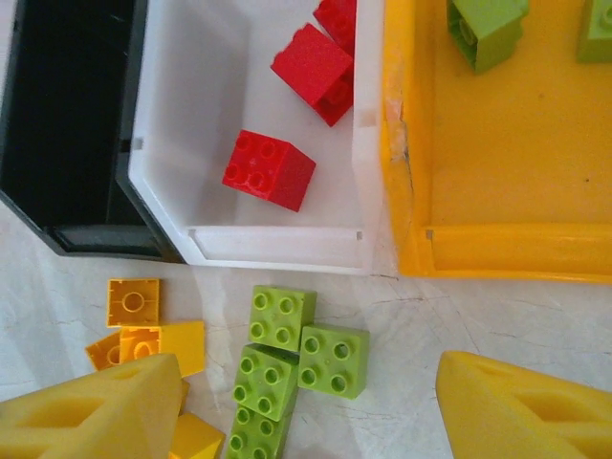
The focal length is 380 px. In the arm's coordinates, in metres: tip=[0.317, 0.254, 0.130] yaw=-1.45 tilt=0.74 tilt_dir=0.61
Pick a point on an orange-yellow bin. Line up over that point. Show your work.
Orange-yellow bin: at (497, 163)
Going straight down, the gripper lands at: (394, 332)
Offset right in the image ≈ 0.056 m
Offset up in the image ≈ 0.083 m
Image right, in the arm's axes = (cos(yaw), sin(yaw)) = (cos(-1.45), sin(-1.45)) = (0.121, -0.993)
Image up, in the arm's axes = (-sin(yaw), cos(yaw)) = (0.993, 0.121)
Move = offset right * image right + offset up * image up = 0.056 * (0.121, -0.993) + 0.083 * (0.993, 0.121) = (0.089, -0.046) m
Goal = tip + move = (0.317, 0.254) + (0.089, -0.046) = (0.406, 0.208) m
Distance to move = sqrt(0.089^2 + (-0.046)^2) = 0.100 m
Lined up to begin with (within 0.02 m)? 0.100 >= 0.02, so no
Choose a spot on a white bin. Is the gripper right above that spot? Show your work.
White bin: at (191, 115)
Going straight down, the gripper lands at: (394, 332)
Offset right in the image ≈ -0.093 m
Offset up in the image ≈ 0.117 m
Image right, in the arm's axes = (cos(yaw), sin(yaw)) = (cos(-1.45), sin(-1.45)) = (0.121, -0.993)
Image up, in the arm's axes = (-sin(yaw), cos(yaw)) = (0.993, 0.121)
Move = offset right * image right + offset up * image up = -0.093 * (0.121, -0.993) + 0.117 * (0.993, 0.121) = (0.105, 0.107) m
Goal = tip + move = (0.317, 0.254) + (0.105, 0.107) = (0.422, 0.361) m
Distance to move = sqrt(0.105^2 + 0.107^2) = 0.150 m
Lined up (within 0.02 m)? 0.150 >= 0.02, so no
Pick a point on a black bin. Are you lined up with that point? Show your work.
Black bin: at (67, 96)
Going straight down, the gripper lands at: (394, 332)
Offset right in the image ≈ -0.211 m
Offset up in the image ≈ 0.161 m
Image right, in the arm's axes = (cos(yaw), sin(yaw)) = (cos(-1.45), sin(-1.45)) = (0.121, -0.993)
Image up, in the arm's axes = (-sin(yaw), cos(yaw)) = (0.993, 0.121)
Move = offset right * image right + offset up * image up = -0.211 * (0.121, -0.993) + 0.161 * (0.993, 0.121) = (0.134, 0.229) m
Goal = tip + move = (0.317, 0.254) + (0.134, 0.229) = (0.451, 0.483) m
Distance to move = sqrt(0.134^2 + 0.229^2) = 0.265 m
Lined up (within 0.02 m)? 0.265 >= 0.02, so no
